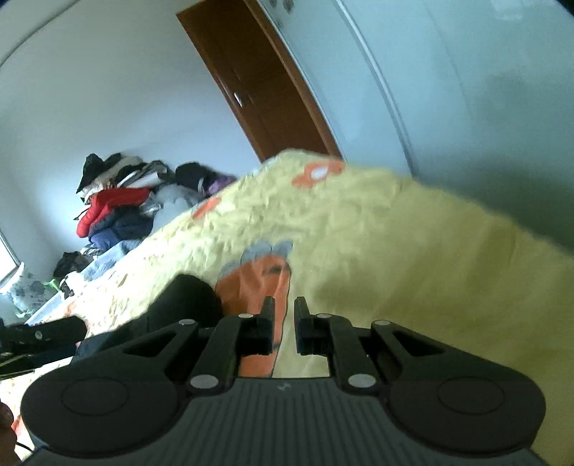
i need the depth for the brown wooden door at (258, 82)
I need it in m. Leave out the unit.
2.097

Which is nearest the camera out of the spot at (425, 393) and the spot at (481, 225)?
spot at (425, 393)

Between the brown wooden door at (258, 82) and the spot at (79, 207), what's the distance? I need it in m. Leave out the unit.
2.175

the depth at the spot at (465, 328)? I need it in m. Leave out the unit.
0.122

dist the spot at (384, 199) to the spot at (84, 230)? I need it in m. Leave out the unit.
2.290

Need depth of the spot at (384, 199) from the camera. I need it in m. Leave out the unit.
0.261

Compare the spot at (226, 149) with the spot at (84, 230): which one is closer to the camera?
spot at (84, 230)

